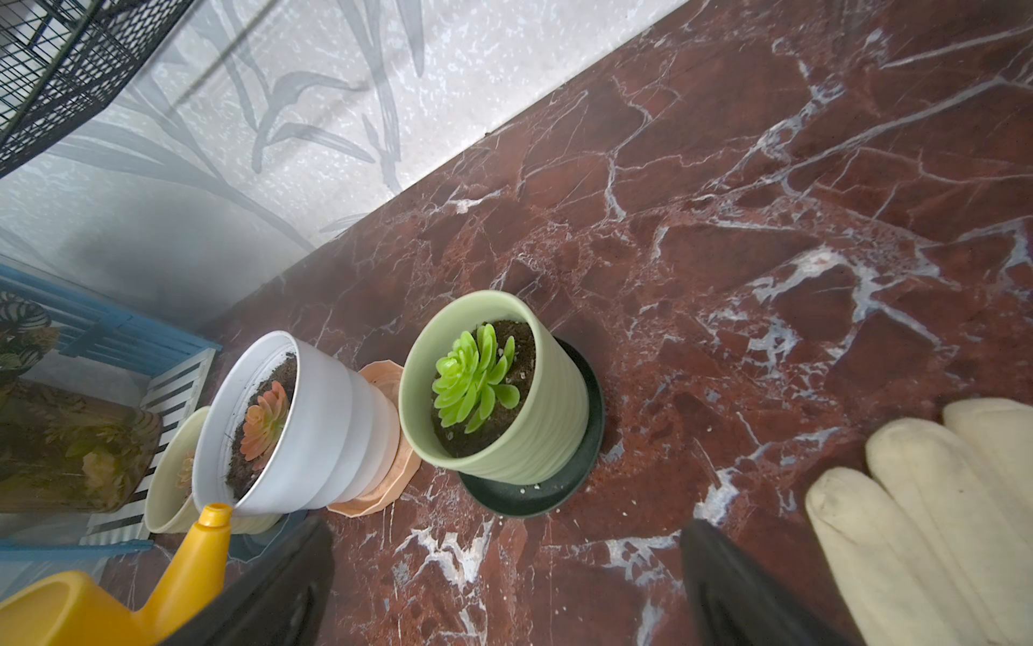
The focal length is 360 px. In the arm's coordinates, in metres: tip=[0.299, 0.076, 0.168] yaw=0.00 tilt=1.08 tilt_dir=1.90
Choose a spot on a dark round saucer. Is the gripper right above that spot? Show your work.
Dark round saucer: at (518, 501)
Going straight down, the gripper lands at: (647, 542)
Offset right in the image ≈ -0.083 m
Offset up in the image ≈ 0.024 m
Image right, in the arm's axes = (cos(yaw), sin(yaw)) = (cos(0.00), sin(0.00)) = (1.000, 0.000)
Image up, in the arm's axes = (-sin(yaw), cos(yaw)) = (0.000, 1.000)
Move = offset right × image right + offset up × image up = -0.083 × (1.000, 0.000) + 0.024 × (0.000, 1.000) = (-0.083, 0.024) m
Goal = tip + move = (0.299, 0.076) + (-0.083, 0.024) = (0.216, 0.100) m
Length of the move = √((-0.083)² + 0.024²) = 0.086 m
Lined up (within 0.02 m)? 0.086 ≥ 0.02, so no
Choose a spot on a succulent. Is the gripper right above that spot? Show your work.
Succulent: at (468, 386)
Going straight down, the gripper lands at: (647, 542)
Offset right in the image ≈ -0.072 m
Offset up in the image ≈ 0.076 m
Image right, in the arm's axes = (cos(yaw), sin(yaw)) = (cos(0.00), sin(0.00)) = (1.000, 0.000)
Image up, in the arm's axes = (-sin(yaw), cos(yaw)) = (0.000, 1.000)
Move = offset right × image right + offset up × image up = -0.072 × (1.000, 0.000) + 0.076 × (0.000, 1.000) = (-0.072, 0.076) m
Goal = tip + move = (0.299, 0.076) + (-0.072, 0.076) = (0.227, 0.152) m
Length of the move = √((-0.072)² + 0.076²) = 0.105 m
Lined up (within 0.02 m)? 0.105 ≥ 0.02, so no
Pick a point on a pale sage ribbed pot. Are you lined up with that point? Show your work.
Pale sage ribbed pot: at (539, 440)
Going straight down, the gripper lands at: (647, 542)
Offset right in the image ≈ -0.035 m
Offset up in the image ≈ 0.046 m
Image right, in the arm's axes = (cos(yaw), sin(yaw)) = (cos(0.00), sin(0.00)) = (1.000, 0.000)
Image up, in the arm's axes = (-sin(yaw), cos(yaw)) = (0.000, 1.000)
Move = offset right × image right + offset up × image up = -0.035 × (1.000, 0.000) + 0.046 × (0.000, 1.000) = (-0.035, 0.046) m
Goal = tip + move = (0.299, 0.076) + (-0.035, 0.046) = (0.264, 0.122) m
Length of the move = √((-0.035)² + 0.046²) = 0.058 m
Lined up (within 0.02 m)? 0.058 ≥ 0.02, so no
